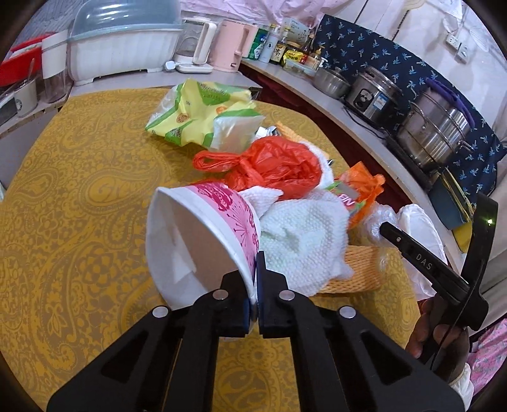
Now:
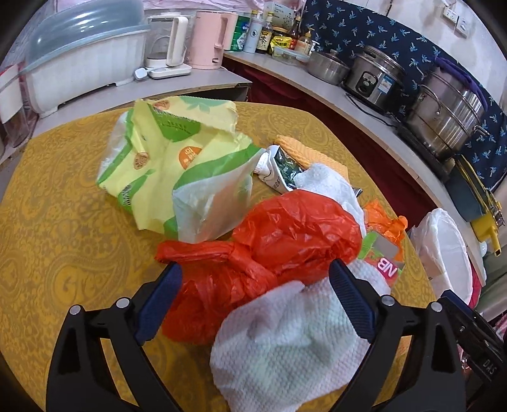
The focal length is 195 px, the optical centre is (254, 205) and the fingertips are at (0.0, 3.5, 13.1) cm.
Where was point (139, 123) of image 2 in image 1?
[186, 93]
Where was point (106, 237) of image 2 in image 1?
[145, 161]
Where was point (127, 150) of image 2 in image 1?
[173, 110]
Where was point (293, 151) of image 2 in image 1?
[285, 133]
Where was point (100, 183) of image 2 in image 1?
[149, 128]
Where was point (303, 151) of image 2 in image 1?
[293, 136]
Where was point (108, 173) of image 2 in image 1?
[156, 122]
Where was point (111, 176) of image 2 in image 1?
[158, 124]
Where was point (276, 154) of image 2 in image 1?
[273, 131]
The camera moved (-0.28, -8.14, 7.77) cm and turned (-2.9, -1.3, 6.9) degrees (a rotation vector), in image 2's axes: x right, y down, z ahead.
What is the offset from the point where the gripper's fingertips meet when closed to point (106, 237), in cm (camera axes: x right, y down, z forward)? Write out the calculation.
Same point in image 1: (145, 161)
Lens distortion: too large to triangulate
Depth ≈ 14.6 cm
Right of the camera ≈ -14.2 cm
Down from the camera ≈ 3.0 cm
From the fingertips = (right, down, depth) - fingertips = (-14.2, 3.0, 14.6) - (0.0, 3.5, 13.1) = (-14.2, -0.5, 1.5) cm
Between the fingers? no
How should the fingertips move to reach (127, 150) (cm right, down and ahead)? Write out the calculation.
Same point in image 1: (173, 110)
Lens distortion: too large to triangulate
Depth ≈ 14.1 cm
Right of the camera ≈ -11.2 cm
Down from the camera ≈ -4.9 cm
From the fingertips = (right, down, depth) - fingertips = (-11.2, -4.9, 14.1) - (0.0, 3.5, 13.1) = (-11.2, -8.4, 1.0) cm
Between the fingers? no
